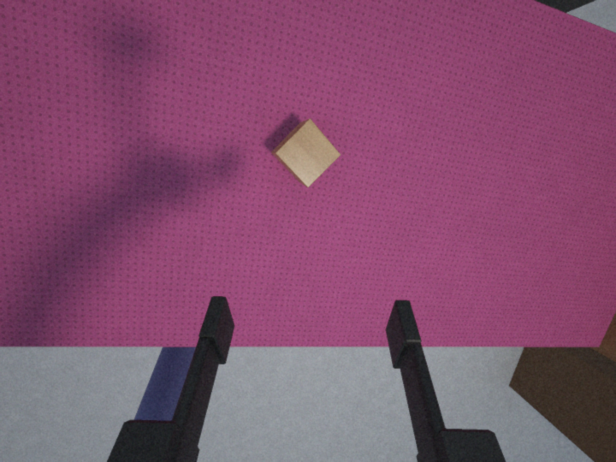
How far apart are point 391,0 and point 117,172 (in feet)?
1.319

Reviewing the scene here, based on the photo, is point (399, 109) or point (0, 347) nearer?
point (399, 109)

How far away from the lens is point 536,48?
42.3cm

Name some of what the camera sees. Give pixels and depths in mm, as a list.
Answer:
- block (305, 152): 337 mm

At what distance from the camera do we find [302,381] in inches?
61.47

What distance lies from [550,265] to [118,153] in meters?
0.737

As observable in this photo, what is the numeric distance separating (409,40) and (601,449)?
7.184ft

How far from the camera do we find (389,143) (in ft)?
1.359

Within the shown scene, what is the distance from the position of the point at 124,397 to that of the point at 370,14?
1733mm

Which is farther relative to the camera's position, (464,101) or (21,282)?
(464,101)

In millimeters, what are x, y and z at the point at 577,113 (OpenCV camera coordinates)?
(440, -192, 470)

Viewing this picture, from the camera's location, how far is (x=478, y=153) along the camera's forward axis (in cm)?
45.0

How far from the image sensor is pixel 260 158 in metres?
0.381

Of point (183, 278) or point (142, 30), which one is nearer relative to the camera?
point (142, 30)

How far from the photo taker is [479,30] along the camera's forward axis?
0.398m

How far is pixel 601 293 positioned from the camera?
1.985 feet

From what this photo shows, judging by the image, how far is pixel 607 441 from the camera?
1432mm

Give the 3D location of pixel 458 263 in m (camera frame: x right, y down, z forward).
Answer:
(0.261, 0.056, 0.500)
